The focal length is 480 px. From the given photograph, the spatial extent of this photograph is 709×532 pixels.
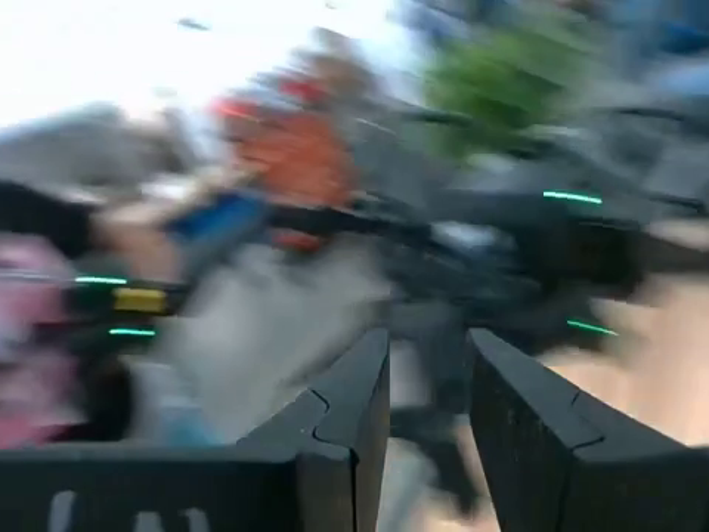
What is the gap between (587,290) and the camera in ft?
0.96

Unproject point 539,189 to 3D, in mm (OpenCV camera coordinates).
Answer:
(110, -45, 279)

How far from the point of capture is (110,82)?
2580mm

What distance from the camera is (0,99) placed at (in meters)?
2.32

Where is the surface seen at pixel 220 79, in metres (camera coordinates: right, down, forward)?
(-0.791, -1.113, 2.917)

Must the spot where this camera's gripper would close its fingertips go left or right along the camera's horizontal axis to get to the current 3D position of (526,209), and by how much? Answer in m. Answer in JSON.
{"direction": "right", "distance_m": 0.086}

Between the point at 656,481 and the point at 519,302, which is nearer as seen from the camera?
the point at 656,481

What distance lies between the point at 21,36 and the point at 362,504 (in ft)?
9.89

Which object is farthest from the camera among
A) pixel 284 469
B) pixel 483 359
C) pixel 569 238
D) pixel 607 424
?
pixel 569 238

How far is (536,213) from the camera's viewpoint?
0.28m

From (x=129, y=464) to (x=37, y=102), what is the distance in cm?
291.9

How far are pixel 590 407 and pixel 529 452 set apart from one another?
11 millimetres

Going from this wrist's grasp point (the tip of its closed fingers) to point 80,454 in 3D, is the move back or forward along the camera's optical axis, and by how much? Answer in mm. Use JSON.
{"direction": "back", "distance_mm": 72}

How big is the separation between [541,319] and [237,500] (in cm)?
29.2

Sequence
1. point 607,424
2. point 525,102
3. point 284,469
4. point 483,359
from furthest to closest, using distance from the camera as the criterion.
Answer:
point 525,102 > point 483,359 > point 607,424 > point 284,469

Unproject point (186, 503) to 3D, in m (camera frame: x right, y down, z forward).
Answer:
(-0.012, 0.017, 0.036)

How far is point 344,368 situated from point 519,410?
0.03m

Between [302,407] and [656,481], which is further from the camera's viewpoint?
[302,407]

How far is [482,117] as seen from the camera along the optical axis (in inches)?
22.12

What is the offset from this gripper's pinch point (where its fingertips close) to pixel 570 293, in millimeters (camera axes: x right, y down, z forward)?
(118, -2, 183)

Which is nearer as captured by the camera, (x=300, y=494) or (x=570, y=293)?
(x=300, y=494)

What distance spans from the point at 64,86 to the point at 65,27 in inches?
11.69

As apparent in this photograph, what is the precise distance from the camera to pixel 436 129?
1.982 feet

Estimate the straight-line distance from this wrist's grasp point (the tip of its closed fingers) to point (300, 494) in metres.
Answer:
0.07

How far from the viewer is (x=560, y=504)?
6.0 cm

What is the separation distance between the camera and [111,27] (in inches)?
101.87

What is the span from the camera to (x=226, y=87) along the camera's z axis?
2934mm
